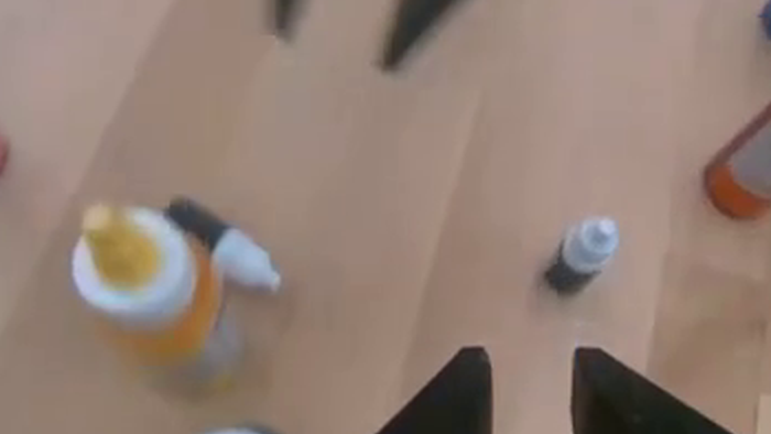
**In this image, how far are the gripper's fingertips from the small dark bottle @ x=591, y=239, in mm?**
156 mm.

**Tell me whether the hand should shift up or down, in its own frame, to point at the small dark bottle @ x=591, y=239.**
Down.

